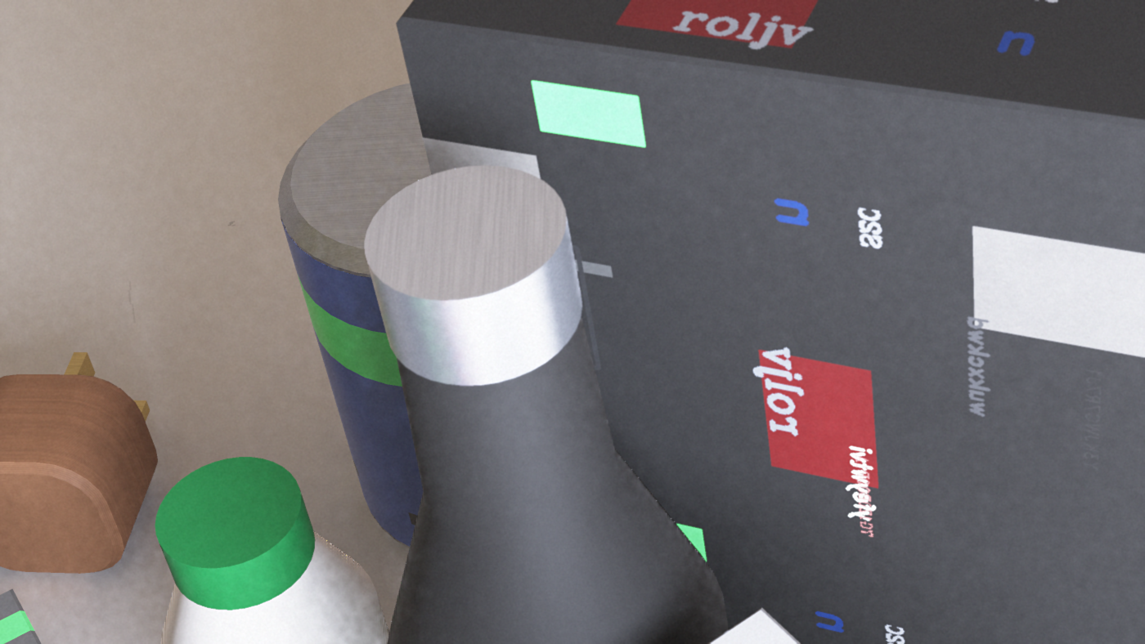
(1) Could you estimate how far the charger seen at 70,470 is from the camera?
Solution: 57.1 centimetres
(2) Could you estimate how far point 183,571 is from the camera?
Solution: 43.8 centimetres
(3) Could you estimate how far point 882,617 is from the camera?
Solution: 40.0 centimetres
